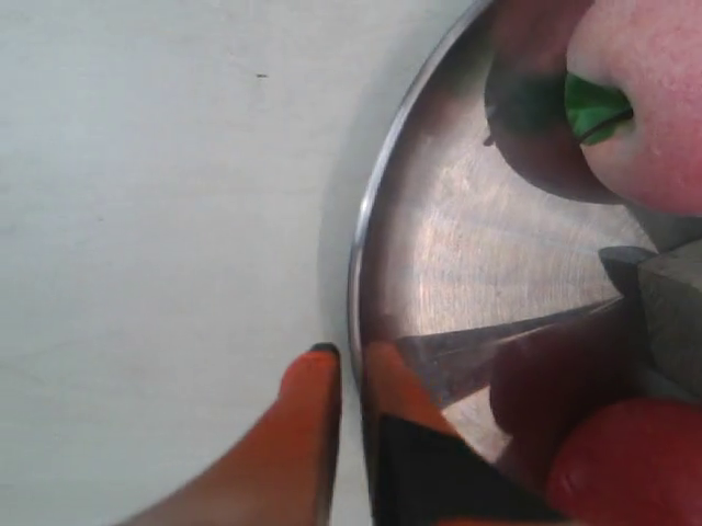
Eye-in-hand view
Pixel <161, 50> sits 16.8cm from the camera.
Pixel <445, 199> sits 17.2cm from the camera.
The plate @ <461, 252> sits 17.4cm from the camera.
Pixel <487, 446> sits 18.3cm from the camera.
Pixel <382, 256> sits 17.0cm from the camera.
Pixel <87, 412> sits 18.3cm from the camera.
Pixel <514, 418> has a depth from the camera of 18.3cm.
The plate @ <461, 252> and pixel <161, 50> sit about 11.3cm from each other.
